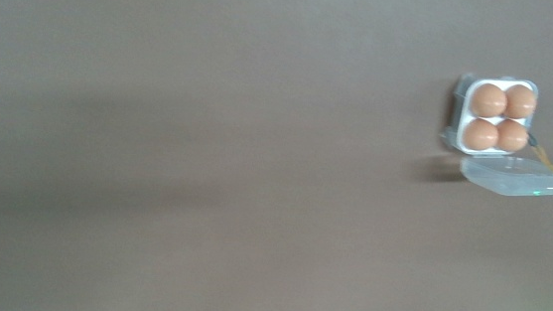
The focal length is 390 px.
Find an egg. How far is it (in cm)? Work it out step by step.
Position in the image: (488, 101)
Edges: (471, 100), (506, 100)
Apparent size = 506 − 471 = 35 px
True size ≈ 4.3 cm
Depth = focal length × true size / apparent size = 390 × 4.3 / 35 = 47.9 cm
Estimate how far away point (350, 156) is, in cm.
53.5
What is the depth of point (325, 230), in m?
0.574
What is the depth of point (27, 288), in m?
0.525
